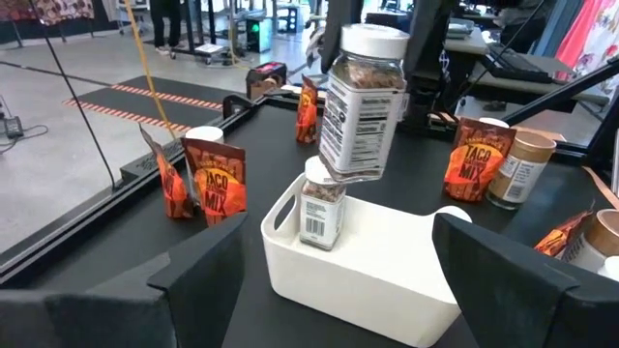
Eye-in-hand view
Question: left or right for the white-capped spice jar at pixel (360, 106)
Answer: Right

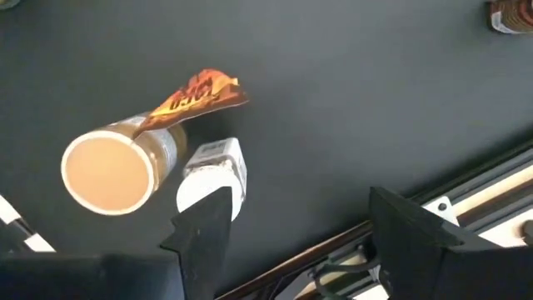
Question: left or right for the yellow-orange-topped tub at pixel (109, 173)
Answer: Left

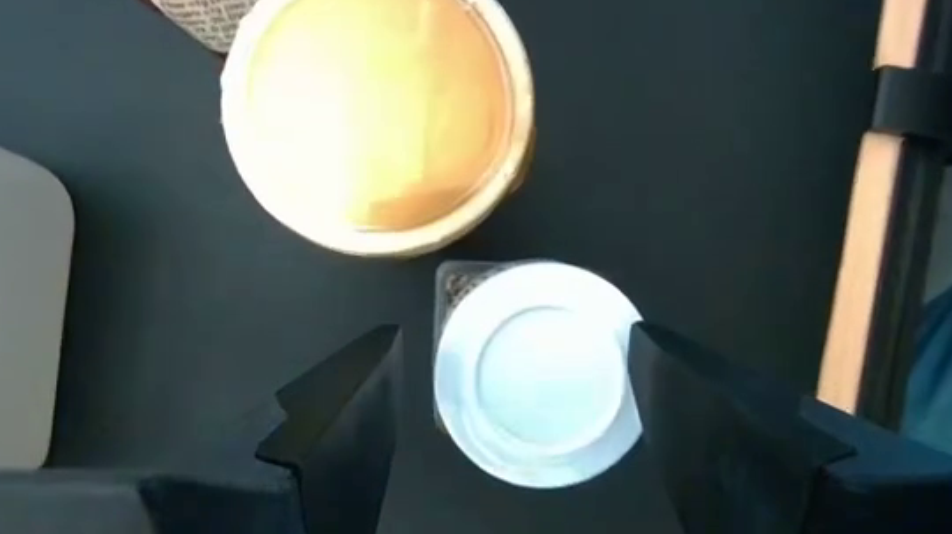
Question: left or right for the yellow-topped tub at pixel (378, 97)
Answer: Left

